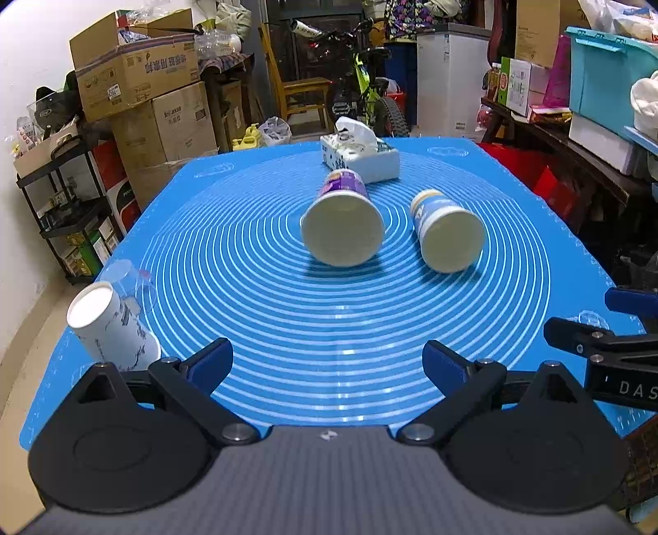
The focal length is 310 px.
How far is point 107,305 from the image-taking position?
184 mm

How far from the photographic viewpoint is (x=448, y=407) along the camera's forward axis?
0.07 metres

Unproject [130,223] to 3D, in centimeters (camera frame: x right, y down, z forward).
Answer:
(-84.1, -19.3, 109.1)

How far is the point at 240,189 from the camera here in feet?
1.60

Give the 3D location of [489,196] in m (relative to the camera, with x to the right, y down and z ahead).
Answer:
(0.242, -0.110, 0.414)

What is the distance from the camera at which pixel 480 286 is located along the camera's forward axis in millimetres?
279

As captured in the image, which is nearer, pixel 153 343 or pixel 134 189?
pixel 153 343

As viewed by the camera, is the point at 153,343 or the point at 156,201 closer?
the point at 153,343

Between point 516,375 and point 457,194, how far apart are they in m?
0.39

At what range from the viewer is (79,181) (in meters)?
0.88

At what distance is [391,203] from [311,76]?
2.94 m

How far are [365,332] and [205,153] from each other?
1.22m

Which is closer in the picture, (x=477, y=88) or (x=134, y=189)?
(x=134, y=189)

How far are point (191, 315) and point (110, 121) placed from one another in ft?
3.48

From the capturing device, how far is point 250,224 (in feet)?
1.28

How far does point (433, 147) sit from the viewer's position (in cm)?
58.2

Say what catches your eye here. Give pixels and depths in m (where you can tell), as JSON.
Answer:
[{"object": "purple cup", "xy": [342, 229], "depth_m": 0.291}, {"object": "blue-and-yellow cup", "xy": [446, 237], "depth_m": 0.274}, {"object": "clear plastic cup", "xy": [130, 280]}, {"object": "blue mat", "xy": [255, 288], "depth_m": 0.302}, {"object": "tissue box", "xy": [359, 157], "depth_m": 0.425}, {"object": "white patterned cup", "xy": [111, 329], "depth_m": 0.187}]

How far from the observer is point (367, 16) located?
83.12 inches
